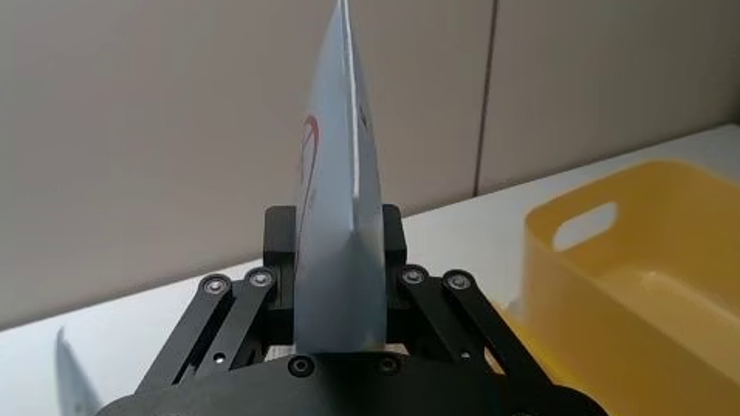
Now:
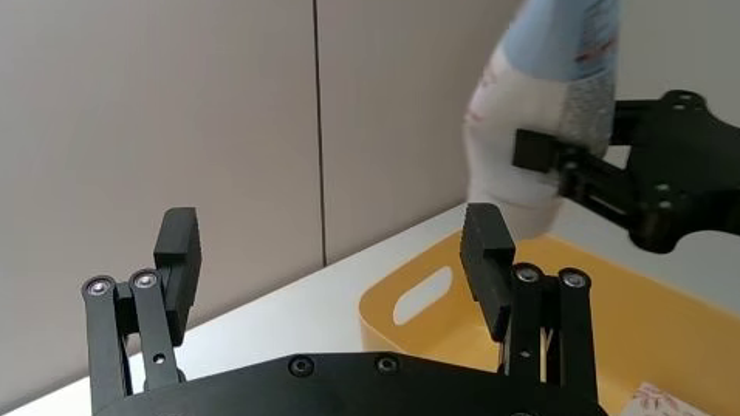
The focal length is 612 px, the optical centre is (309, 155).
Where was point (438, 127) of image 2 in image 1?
[610, 70]
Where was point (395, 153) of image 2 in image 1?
[560, 92]
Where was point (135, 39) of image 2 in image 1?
out of view
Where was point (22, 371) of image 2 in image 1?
[198, 249]
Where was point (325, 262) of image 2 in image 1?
[477, 191]
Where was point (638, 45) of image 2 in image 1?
out of view
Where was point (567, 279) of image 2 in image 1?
on the gripper
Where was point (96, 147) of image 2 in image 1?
[285, 49]
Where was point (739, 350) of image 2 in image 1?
out of view
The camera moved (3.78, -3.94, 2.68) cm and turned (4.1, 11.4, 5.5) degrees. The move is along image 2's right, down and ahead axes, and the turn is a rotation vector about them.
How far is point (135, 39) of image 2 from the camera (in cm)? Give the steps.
Same point in image 1: out of view, so can't triangulate
Depth by eye ≈ 45.5 cm
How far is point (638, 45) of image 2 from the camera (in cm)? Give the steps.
Same point in image 1: out of view, so can't triangulate
Depth by eye ≈ 76.4 cm
